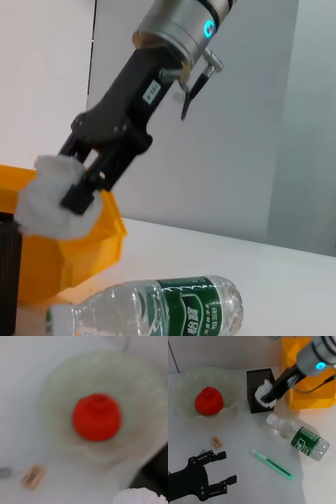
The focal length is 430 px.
Q: How far from the camera would you say the yellow trash can at (x=59, y=245) is? Use a full sentence.
A: The yellow trash can at (x=59, y=245) is at a depth of 412 millimetres.
Q: In this image, which is closer: point (x=286, y=299) or the paper ball at (x=52, y=203)? Use a full sentence.
A: In the depth comparison of point (x=286, y=299) and the paper ball at (x=52, y=203), the closer one is the paper ball at (x=52, y=203).
Q: Tell me how far into the scene the bottle at (x=165, y=308) sits, measured from the camera. Answer in a sentence.
A: The camera's distance to the bottle at (x=165, y=308) comes out to 363 millimetres.
Q: Point (x=313, y=27) closer than point (x=25, y=280)?
A: no
Q: From the camera's point of view, which is nearer: point (x=146, y=287) or point (x=21, y=141)? Use a full sentence.
A: Comparing point (x=146, y=287) and point (x=21, y=141), the smaller distance from the camera belongs to point (x=146, y=287).
Q: How far do you reckon the bottle at (x=165, y=308) is from point (x=25, y=280)? Use a full sentence.
A: The bottle at (x=165, y=308) and point (x=25, y=280) sit about 159 millimetres from each other.
Q: Camera distance of point (x=185, y=289)? Tell me briefly.
A: Point (x=185, y=289) sits 385 millimetres from the camera.
